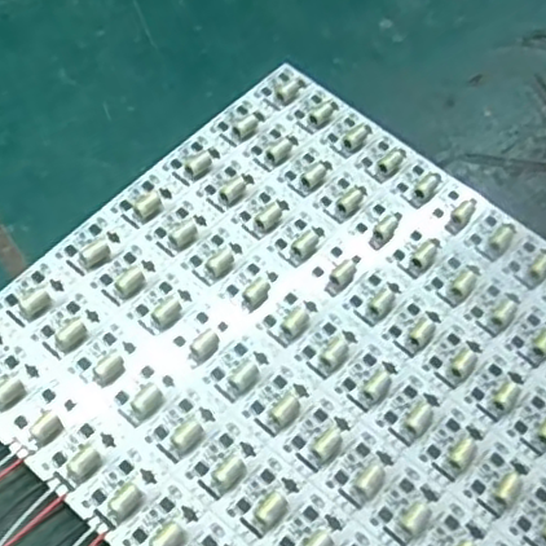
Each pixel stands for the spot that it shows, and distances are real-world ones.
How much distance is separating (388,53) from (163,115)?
0.471 feet

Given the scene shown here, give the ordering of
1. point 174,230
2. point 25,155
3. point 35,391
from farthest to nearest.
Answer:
point 25,155 → point 174,230 → point 35,391

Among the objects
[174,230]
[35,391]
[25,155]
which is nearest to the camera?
[35,391]

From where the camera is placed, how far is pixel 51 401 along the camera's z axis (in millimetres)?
316

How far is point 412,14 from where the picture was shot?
0.495 m

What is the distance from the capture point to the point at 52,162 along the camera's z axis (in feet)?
1.333

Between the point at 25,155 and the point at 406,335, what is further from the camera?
the point at 25,155

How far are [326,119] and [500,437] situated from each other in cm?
18.6

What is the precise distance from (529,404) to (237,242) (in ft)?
0.494

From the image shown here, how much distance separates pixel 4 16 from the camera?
0.457 meters

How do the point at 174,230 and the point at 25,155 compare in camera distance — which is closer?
the point at 174,230

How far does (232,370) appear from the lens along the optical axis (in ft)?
1.083

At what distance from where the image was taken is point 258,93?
41.8cm

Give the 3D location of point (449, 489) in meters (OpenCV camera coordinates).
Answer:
(0.072, 0.089, 0.313)

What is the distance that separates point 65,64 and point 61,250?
0.142 m

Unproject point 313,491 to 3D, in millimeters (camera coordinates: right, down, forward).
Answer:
(16, 88, 306)

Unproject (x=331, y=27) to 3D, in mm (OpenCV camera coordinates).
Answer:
(35, -148, 478)

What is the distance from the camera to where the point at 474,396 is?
33.6 cm

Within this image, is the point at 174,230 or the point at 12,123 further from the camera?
the point at 12,123

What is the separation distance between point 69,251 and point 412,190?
171 millimetres

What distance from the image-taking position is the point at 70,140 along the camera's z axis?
0.415 m

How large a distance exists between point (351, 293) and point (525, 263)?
90 millimetres

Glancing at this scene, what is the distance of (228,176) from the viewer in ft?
1.261
